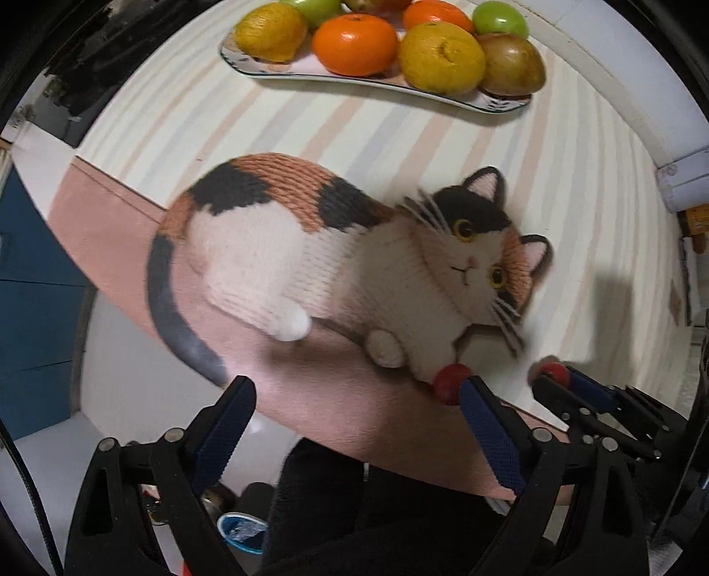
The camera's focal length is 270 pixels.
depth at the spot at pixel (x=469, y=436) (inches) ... 7
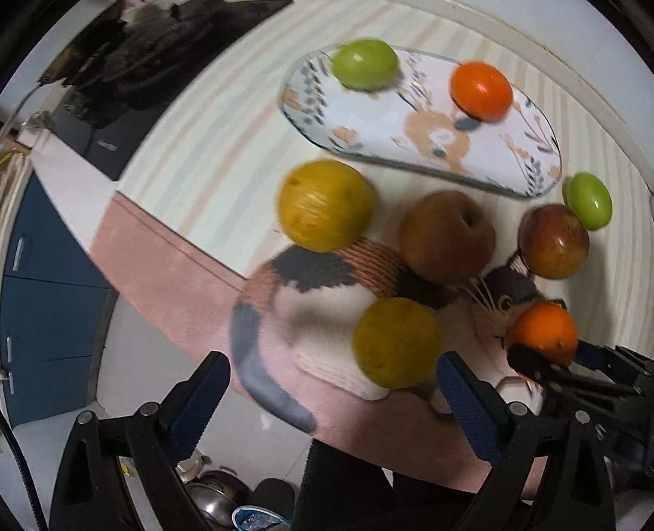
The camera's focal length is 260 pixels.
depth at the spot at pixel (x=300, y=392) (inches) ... 7
